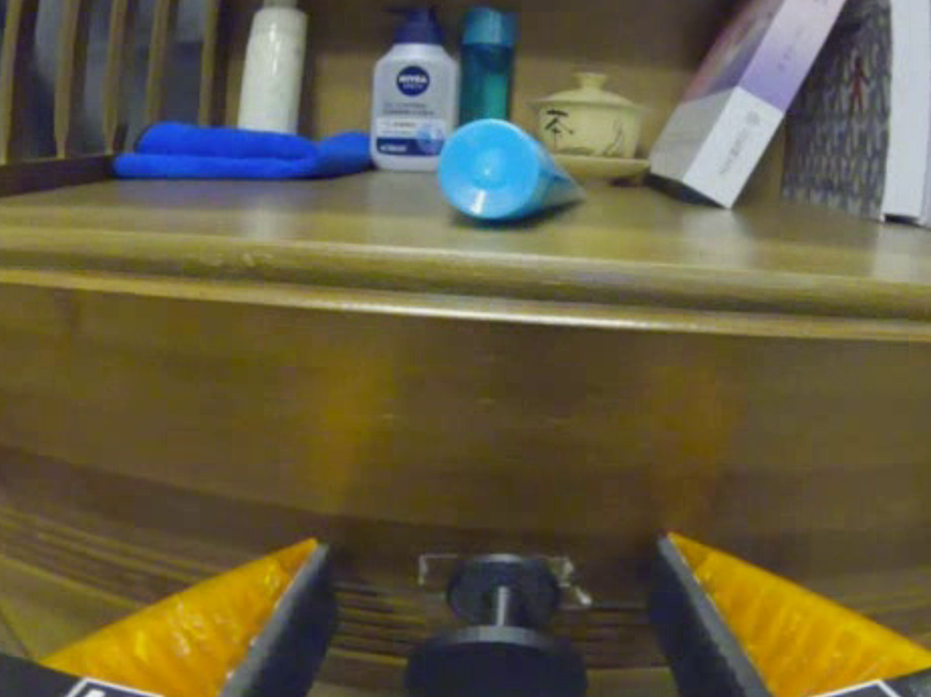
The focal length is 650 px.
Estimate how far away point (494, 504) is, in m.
0.133
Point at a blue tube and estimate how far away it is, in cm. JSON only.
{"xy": [502, 182], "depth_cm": 18.3}
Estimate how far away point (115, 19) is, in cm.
31.1
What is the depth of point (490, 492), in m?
0.132
